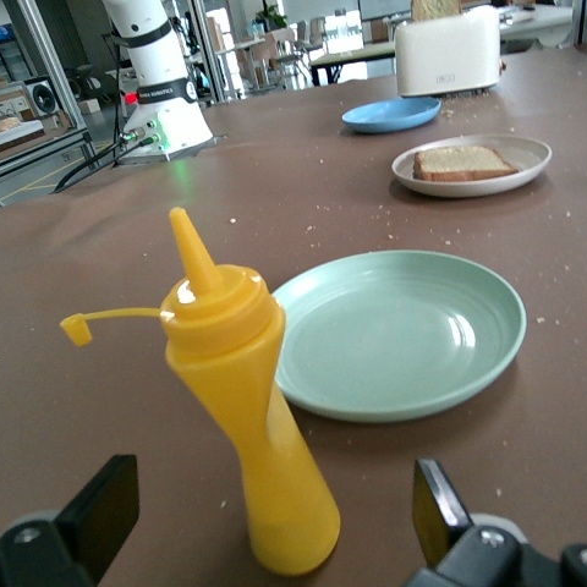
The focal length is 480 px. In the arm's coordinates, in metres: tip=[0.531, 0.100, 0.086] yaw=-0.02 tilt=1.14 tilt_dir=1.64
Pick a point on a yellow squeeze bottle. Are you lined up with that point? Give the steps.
Yellow squeeze bottle: at (223, 318)
Where the gripper would land if it went straight down: below the picture
Error right in the picture ≈ -0.006 m
Error up in the picture ≈ 0.016 m
Picture right, in the arm's axes = (cos(yaw), sin(yaw)) = (cos(-0.02), sin(-0.02)) = (1.000, -0.020)
Picture up, in the arm's axes = (-sin(yaw), cos(yaw)) = (0.020, 1.000)
Move = error right × picture right + error up × picture up = -0.006 × (1.000, -0.020) + 0.016 × (0.020, 1.000) = (-0.006, 0.016) m
New position = tip + move = (0.531, 0.100) + (-0.006, 0.016) = (0.525, 0.116) m
Length of the move = √((-0.006)² + 0.016²) = 0.017 m
Lined up (within 0.02 m)? 0.017 < 0.02, so yes
